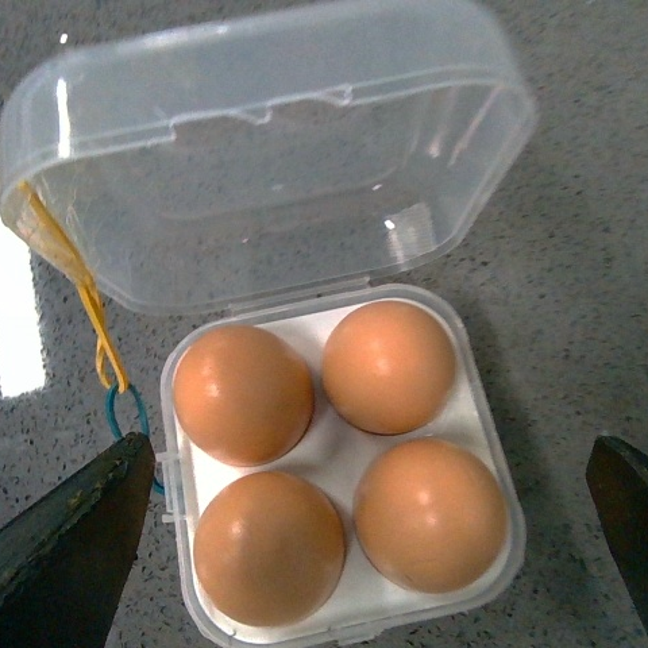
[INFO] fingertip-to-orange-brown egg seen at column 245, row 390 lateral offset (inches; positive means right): -1
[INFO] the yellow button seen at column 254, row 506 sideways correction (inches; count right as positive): not in the image
